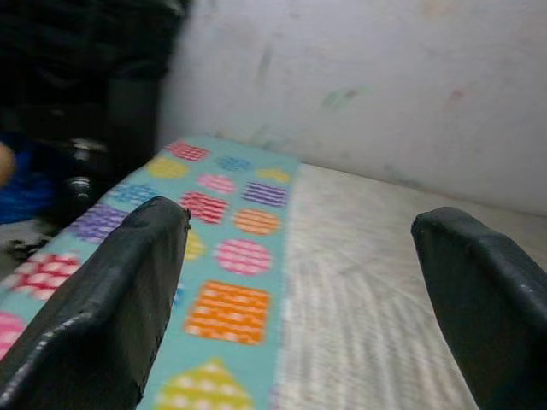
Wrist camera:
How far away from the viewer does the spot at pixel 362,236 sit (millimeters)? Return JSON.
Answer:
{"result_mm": 916}
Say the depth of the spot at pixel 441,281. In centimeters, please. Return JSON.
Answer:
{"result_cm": 8.8}
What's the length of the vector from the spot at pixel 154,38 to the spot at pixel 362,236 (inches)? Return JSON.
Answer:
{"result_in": 31.1}
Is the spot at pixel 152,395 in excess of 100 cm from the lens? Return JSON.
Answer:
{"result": false}
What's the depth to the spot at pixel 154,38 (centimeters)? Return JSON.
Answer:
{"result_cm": 96.6}
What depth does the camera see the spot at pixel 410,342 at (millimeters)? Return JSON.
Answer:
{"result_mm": 615}
